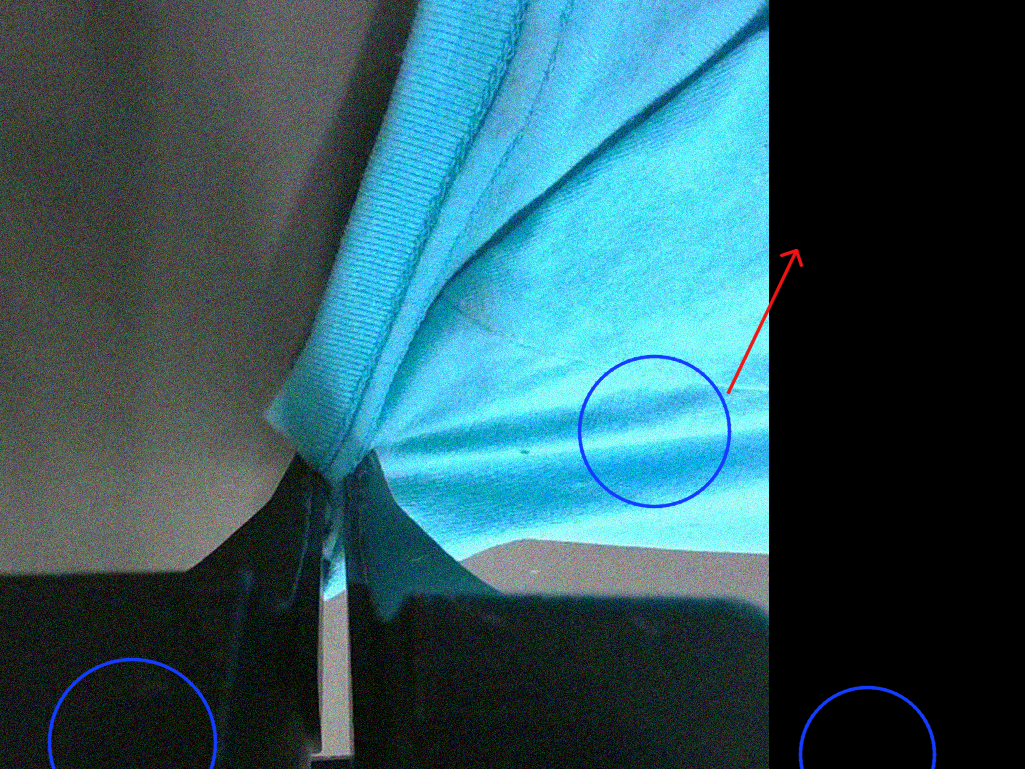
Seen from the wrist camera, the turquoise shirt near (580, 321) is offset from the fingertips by 5 cm right.
